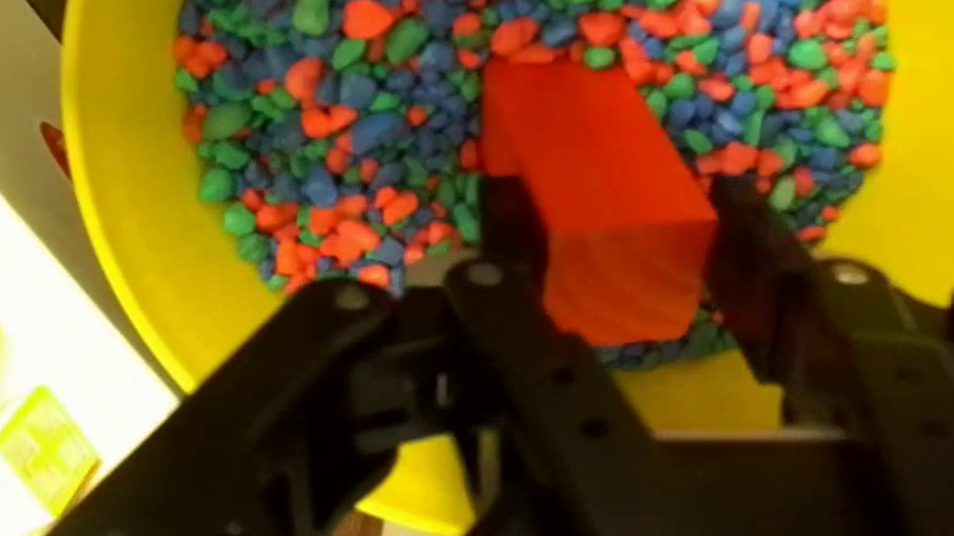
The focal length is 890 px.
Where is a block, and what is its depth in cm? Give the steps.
Location: (573, 137)
Edge pixels: (548, 64), (661, 339)
Apparent size = √((661 − 548)² + (339 − 64)²) = 297 px
True size ≈ 5.9 cm
Distance = focal length × true size ÷ apparent size = 890 × 5.9 ÷ 297 = 17.7 cm
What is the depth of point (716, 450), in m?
0.094
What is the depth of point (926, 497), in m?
0.076
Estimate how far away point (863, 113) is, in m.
0.186
